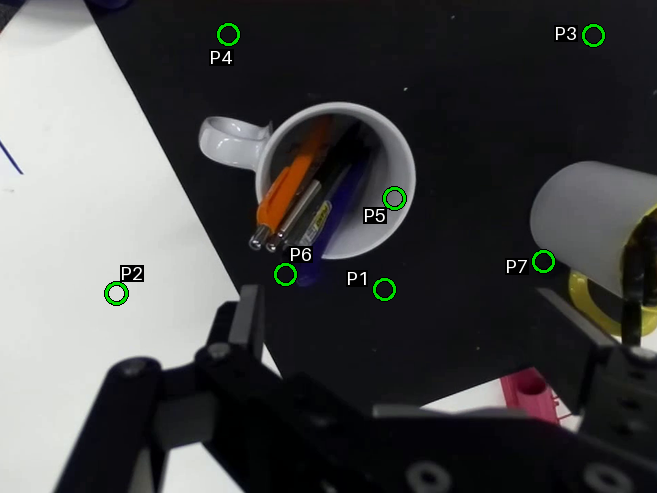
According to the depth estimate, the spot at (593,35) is 0.34 m from the camera.
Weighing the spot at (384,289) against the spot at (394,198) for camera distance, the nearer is the spot at (394,198).
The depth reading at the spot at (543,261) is 0.40 m.
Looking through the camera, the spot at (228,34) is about 0.31 m away.
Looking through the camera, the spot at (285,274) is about 0.38 m away.
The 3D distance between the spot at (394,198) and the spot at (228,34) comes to 0.16 m.
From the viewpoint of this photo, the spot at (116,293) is 0.37 m away.
